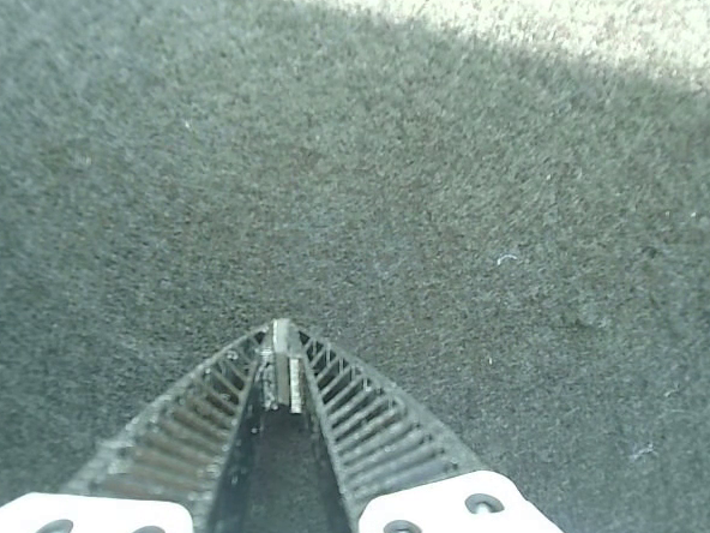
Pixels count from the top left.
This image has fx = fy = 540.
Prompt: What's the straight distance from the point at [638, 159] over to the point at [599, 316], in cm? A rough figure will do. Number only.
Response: 4

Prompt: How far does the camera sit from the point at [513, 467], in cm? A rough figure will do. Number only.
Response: 14

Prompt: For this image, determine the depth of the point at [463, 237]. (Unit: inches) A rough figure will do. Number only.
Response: 5

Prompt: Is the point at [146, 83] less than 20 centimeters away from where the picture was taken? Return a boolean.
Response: True

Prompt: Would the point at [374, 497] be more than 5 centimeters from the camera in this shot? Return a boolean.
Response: True

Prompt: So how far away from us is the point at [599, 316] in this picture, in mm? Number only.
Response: 140

